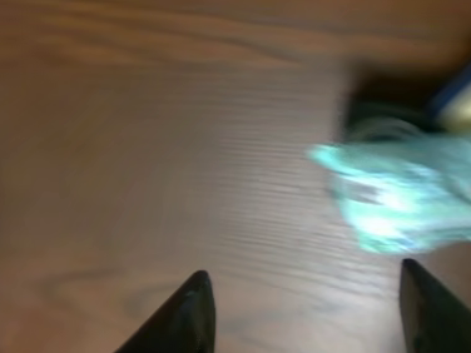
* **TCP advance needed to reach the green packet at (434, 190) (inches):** 4
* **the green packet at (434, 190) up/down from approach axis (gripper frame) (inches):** down: 1
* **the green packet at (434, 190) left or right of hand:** right
